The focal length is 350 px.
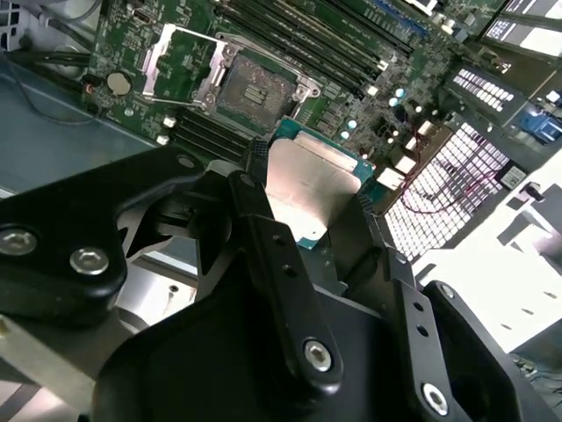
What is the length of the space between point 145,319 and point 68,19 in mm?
306

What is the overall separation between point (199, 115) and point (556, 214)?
34.9cm

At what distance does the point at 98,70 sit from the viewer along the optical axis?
0.31m

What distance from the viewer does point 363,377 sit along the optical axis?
0.232 feet

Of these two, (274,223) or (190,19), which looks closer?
(274,223)

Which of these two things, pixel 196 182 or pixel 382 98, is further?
pixel 382 98

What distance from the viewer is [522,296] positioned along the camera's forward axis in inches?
19.17

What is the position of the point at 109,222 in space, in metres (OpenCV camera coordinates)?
(-0.035, 0.003, 0.072)

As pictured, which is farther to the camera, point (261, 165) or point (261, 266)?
point (261, 165)

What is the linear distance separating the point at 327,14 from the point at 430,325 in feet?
0.89

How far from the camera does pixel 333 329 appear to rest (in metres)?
0.08

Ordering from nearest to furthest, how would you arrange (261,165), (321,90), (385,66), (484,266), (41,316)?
(41,316), (261,165), (385,66), (321,90), (484,266)

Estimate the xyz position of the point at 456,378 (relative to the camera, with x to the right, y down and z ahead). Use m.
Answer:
(0.047, 0.045, 0.092)

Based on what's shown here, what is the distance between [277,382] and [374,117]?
0.31 m

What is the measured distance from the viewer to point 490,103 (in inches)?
9.47

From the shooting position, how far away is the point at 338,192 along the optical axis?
150mm

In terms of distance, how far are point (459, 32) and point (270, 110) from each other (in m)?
0.16

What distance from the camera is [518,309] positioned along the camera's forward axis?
50.1cm

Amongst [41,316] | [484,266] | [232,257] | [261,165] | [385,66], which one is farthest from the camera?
[484,266]

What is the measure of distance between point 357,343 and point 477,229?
0.568 feet

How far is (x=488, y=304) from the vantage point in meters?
0.50

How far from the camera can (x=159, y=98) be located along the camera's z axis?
0.32 metres

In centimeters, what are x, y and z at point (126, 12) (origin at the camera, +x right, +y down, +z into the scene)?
(-12.8, -16.3, 28.7)
